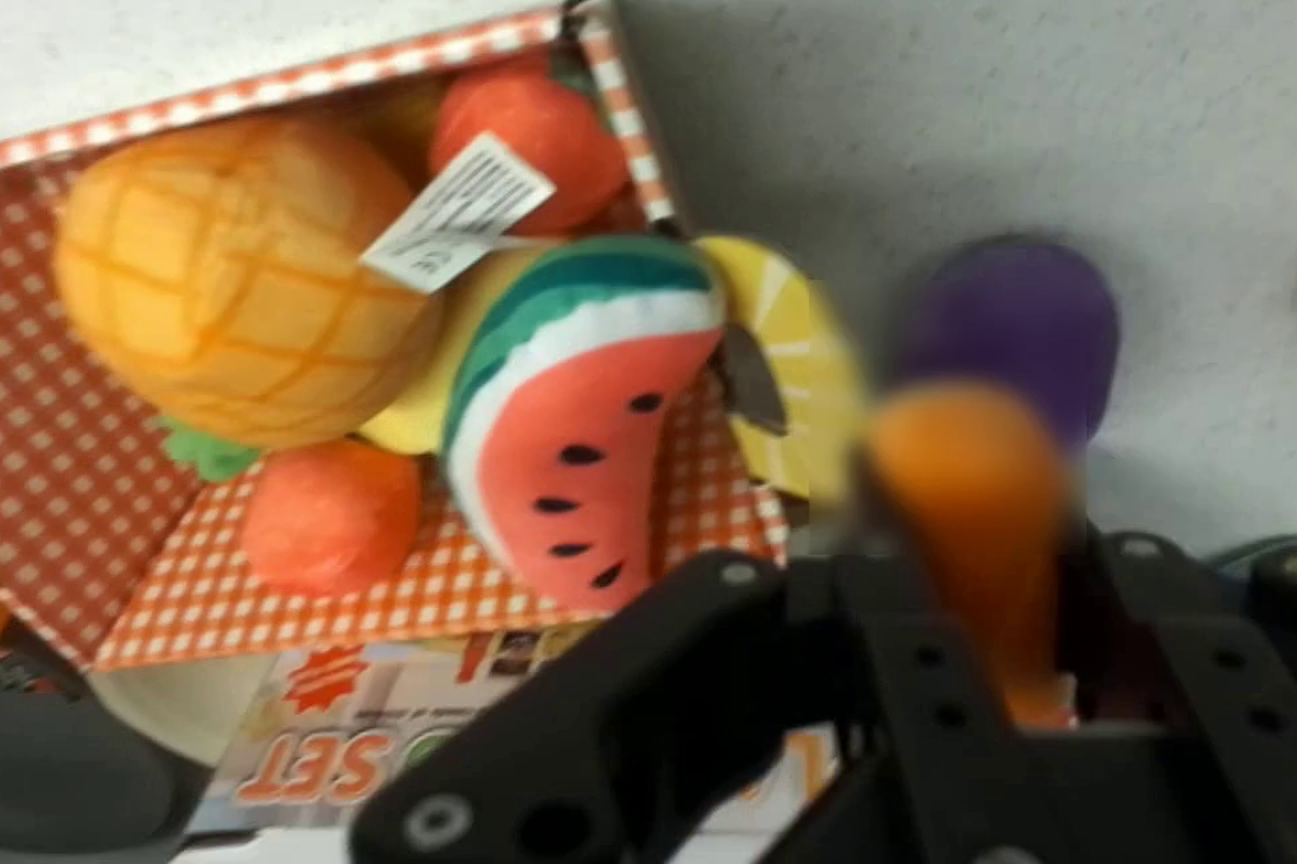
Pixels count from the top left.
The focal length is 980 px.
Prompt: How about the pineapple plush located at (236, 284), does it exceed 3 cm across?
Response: yes

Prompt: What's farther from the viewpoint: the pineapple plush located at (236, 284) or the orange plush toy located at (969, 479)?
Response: the pineapple plush

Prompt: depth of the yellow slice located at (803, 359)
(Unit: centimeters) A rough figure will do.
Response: roughly 22 cm

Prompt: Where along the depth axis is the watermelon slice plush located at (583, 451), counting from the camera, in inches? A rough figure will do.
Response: roughly 9 in

